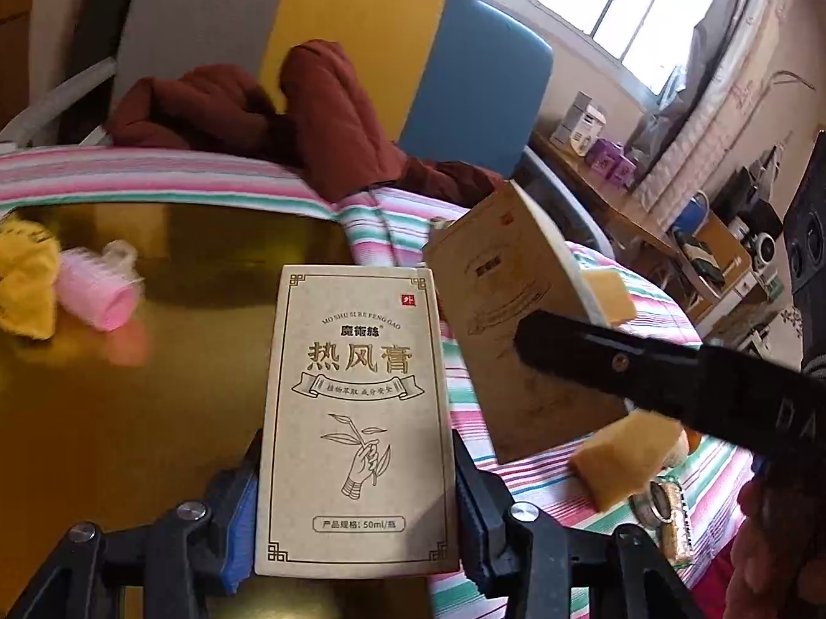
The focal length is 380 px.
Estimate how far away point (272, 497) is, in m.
0.091
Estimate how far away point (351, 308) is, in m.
0.121
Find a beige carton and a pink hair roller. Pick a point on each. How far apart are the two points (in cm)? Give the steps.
Beige carton: at (359, 412), depth ~ 10.4 cm
Pink hair roller: at (98, 293), depth ~ 19.2 cm
Gap across the image ~ 16.3 cm
Depth gap = 19.2 - 10.4 = 8.8 cm
Total distance = sqrt(gap across the image**2 + depth gap**2) = sqrt(16.3**2 + 8.8**2) = 18.5 cm
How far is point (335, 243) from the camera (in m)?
0.274
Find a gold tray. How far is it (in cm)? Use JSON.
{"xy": [54, 461], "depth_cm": 15.1}
